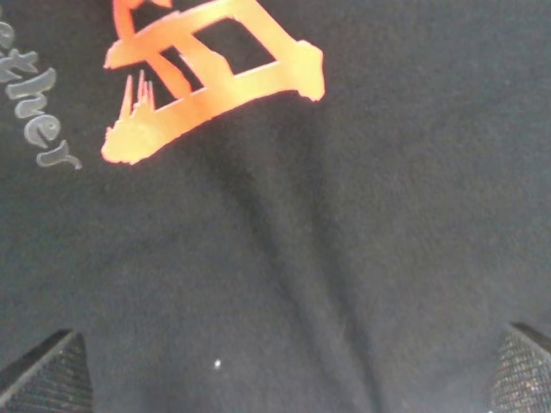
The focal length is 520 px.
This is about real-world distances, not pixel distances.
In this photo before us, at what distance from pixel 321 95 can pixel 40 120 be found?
7.5cm

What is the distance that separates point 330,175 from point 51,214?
78mm

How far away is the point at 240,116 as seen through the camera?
0.453 feet

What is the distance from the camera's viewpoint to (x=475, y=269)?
14.7cm

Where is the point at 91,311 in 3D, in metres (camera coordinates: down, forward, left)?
(0.029, 0.152, 0.053)

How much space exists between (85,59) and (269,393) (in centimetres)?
10.7

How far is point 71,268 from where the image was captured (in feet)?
0.488

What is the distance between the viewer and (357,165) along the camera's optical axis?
0.141 metres

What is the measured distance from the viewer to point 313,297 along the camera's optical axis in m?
0.150

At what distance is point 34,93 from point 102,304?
0.200 feet

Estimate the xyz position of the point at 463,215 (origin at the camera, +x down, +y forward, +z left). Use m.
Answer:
(0.001, 0.144, -0.052)

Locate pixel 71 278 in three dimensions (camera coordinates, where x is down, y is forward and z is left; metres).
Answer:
(0.019, 0.149, 0.058)

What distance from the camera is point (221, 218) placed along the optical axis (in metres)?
0.145

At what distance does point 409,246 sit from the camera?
0.480 feet

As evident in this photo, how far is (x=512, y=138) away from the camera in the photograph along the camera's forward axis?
0.139 metres

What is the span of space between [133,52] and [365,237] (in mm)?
79

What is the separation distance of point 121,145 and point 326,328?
0.077 metres

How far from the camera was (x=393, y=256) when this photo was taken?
0.482 feet
